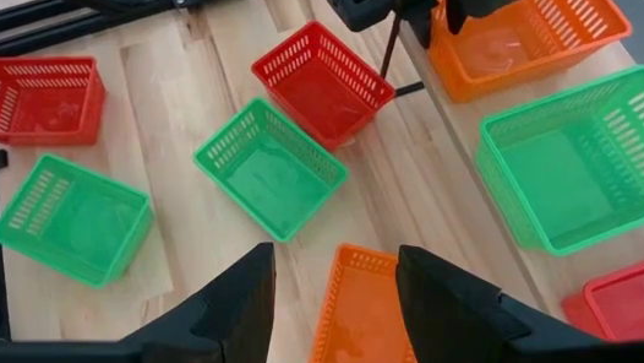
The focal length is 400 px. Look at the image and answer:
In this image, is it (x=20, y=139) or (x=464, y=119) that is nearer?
(x=464, y=119)

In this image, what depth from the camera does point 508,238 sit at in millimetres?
355

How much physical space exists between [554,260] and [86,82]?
59.3cm

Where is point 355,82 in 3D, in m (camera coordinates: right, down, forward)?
(0.045, -0.133, 0.540)

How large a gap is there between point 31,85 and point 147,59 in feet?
0.533

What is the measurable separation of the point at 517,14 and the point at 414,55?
0.412 feet

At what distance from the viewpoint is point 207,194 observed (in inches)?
19.75

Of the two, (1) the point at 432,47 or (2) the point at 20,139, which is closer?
(1) the point at 432,47

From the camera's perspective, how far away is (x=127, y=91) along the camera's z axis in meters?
0.552

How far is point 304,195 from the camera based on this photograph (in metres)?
0.504

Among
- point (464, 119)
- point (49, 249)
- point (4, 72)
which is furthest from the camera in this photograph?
point (4, 72)

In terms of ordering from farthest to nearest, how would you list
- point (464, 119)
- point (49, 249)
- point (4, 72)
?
point (4, 72) → point (49, 249) → point (464, 119)

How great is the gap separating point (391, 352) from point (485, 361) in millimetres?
410

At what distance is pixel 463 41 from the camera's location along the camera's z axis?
425 millimetres

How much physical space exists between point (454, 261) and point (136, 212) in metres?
0.398

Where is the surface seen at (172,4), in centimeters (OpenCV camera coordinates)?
(-23.0, -27.1, 59.8)

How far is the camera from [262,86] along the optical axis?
22.00 inches

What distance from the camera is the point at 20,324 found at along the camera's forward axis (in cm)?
44.1

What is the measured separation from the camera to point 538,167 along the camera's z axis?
369mm

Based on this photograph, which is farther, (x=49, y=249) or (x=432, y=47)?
(x=49, y=249)

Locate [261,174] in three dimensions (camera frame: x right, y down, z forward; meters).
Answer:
(-0.079, -0.008, 0.512)

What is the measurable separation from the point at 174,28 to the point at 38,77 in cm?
20.0

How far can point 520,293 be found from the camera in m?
0.470
